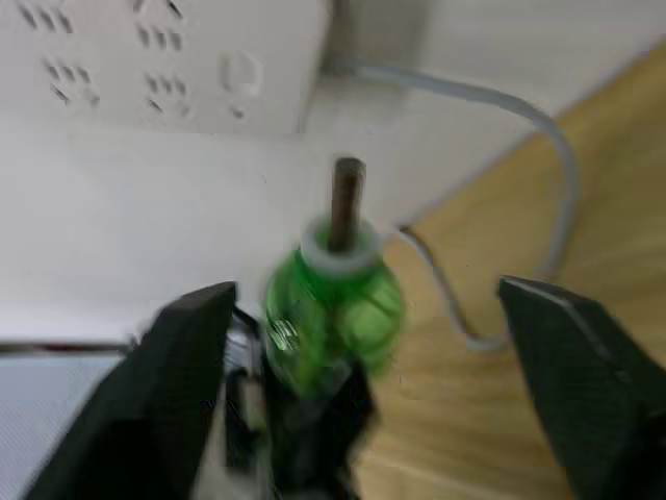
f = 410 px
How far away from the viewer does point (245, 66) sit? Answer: approx. 0.175 m
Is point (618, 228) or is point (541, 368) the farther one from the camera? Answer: point (618, 228)
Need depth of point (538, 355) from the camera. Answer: approx. 0.086 m
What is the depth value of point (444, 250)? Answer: approx. 0.397 m
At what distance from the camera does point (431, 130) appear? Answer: approx. 0.272 m
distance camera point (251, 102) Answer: approx. 0.193 m
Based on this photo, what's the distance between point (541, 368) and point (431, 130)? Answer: approx. 0.217 m
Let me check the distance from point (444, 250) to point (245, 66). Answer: approx. 0.279 m
